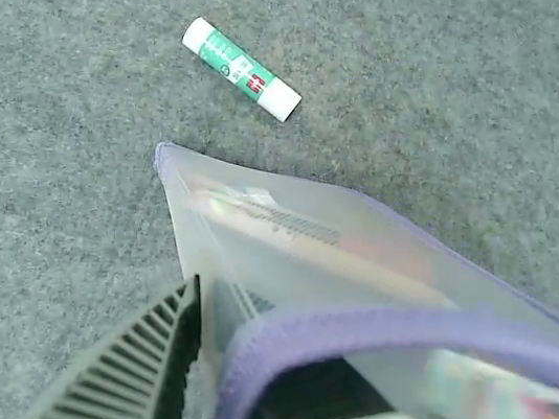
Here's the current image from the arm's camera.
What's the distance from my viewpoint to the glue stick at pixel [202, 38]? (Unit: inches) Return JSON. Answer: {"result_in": 11.3}
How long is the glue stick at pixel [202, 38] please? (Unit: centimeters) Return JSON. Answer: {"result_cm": 8.0}
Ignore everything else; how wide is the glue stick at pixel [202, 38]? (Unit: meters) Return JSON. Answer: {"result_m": 0.019}
